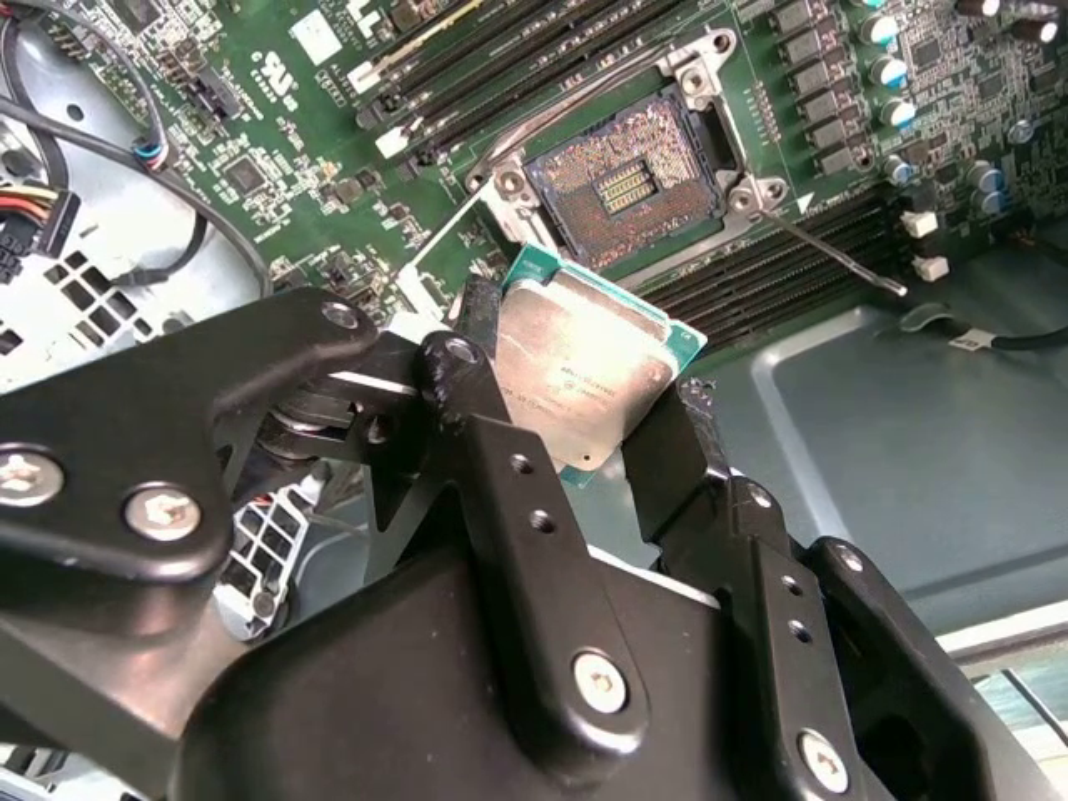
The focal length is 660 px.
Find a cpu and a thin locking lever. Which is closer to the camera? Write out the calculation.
Cpu: pixel (584, 369), depth ≈ 14.5 cm
Thin locking lever: pixel (835, 254), depth ≈ 25.5 cm
Comparison: 14.5 < 25.5
Answer: cpu
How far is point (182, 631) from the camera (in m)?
0.062
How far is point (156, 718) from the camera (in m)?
0.057
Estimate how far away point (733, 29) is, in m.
0.212
